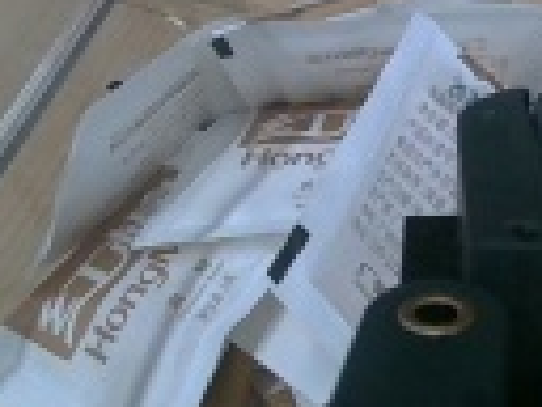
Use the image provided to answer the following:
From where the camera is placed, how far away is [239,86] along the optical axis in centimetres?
19.4

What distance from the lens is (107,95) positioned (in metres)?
0.167

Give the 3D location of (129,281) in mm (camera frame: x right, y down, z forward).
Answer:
(-25, 14, 177)

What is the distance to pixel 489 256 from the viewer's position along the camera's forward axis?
0.254 feet

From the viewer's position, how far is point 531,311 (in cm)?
7.8

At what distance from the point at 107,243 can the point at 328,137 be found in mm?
47

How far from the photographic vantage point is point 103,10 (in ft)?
0.449

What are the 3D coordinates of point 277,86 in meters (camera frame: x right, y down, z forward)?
(0.002, -0.024, 0.193)

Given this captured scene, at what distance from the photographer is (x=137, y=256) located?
18.0 centimetres

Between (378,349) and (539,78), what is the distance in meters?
0.128

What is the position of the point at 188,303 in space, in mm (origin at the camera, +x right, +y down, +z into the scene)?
(-13, 17, 169)

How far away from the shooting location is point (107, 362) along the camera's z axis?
0.172 metres

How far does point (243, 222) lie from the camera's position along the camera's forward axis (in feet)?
0.564

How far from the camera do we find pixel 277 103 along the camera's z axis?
19.9 cm
